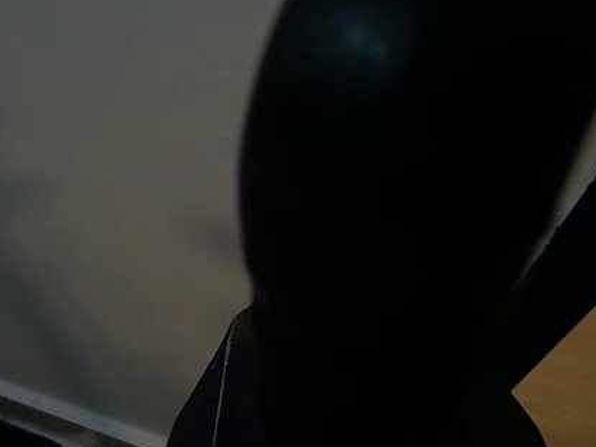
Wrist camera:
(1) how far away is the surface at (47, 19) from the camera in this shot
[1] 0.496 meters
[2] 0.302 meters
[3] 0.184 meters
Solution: 2
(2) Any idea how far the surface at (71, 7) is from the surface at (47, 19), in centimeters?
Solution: 1.9 centimeters
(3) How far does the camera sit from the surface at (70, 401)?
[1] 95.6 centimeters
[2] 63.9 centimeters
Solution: 2
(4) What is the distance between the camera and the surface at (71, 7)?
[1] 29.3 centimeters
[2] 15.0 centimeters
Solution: 1
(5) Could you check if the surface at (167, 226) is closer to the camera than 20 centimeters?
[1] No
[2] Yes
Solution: 1
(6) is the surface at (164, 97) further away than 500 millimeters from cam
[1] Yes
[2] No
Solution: 2
